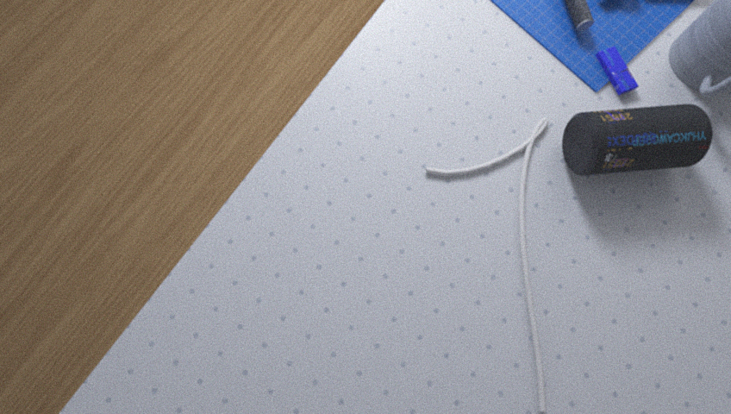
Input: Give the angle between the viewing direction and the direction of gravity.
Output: 14°.
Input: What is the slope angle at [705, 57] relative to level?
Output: 86°.
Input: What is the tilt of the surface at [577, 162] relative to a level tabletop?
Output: 90°.
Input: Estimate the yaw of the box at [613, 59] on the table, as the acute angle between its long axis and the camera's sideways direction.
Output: 69°.
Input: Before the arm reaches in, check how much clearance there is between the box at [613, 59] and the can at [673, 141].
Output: 1.5 in.
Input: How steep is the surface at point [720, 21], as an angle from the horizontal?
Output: 87°.
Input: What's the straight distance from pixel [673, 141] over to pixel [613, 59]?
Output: 5.3 in.
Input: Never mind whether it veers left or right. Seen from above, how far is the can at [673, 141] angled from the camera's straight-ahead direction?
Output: 83°.
